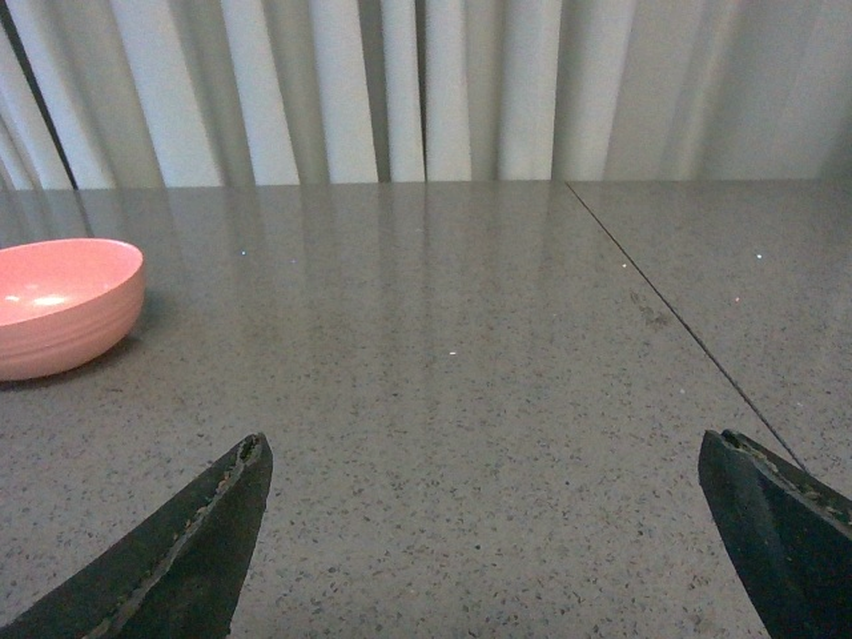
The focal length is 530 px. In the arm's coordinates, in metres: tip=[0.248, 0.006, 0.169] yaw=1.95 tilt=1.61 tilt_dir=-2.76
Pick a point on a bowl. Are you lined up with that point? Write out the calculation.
Bowl: pixel (67, 313)
Where the gripper would land if lowered vertically: below the image
Error right in the image: about -0.208 m
Error up in the image: about 0.179 m
Image right, in the arm's axes = (cos(yaw), sin(yaw)) = (cos(1.95), sin(1.95)) = (-0.370, 0.929)
Image up, in the arm's axes = (-sin(yaw), cos(yaw)) = (-0.929, -0.370)
Move = error right * image right + error up * image up = -0.208 * (-0.370, 0.929) + 0.179 * (-0.929, -0.370) = (-0.089, -0.259) m
Goal = tip + move = (0.248, 0.006) + (-0.089, -0.259) = (0.159, -0.253) m
Length of the move = sqrt((-0.089)^2 + (-0.259)^2) = 0.274 m
Lined up (within 0.02 m)? 0.274 >= 0.02, so no
